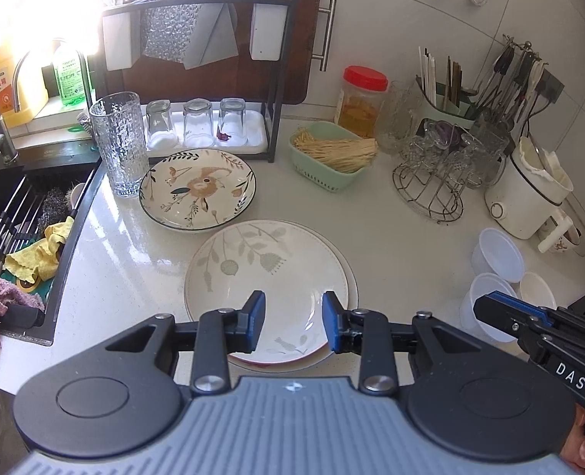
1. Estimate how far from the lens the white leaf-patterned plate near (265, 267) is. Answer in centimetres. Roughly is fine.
approx. 37 cm
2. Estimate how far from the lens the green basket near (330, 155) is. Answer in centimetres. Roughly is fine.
approx. 47 cm
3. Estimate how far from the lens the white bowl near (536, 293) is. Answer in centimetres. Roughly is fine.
approx. 40 cm
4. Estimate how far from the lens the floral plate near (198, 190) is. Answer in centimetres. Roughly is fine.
approx. 44 cm
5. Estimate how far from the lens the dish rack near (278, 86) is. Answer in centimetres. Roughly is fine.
approx. 40 cm
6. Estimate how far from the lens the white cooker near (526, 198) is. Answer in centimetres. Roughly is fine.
approx. 45 cm
